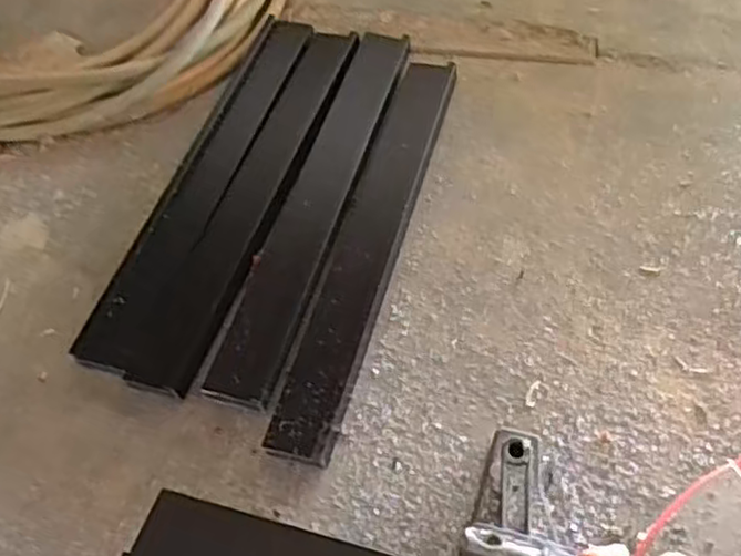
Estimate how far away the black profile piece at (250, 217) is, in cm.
66.6
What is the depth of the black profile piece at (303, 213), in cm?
65.5
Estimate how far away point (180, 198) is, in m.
0.678
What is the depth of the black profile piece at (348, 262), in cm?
62.9
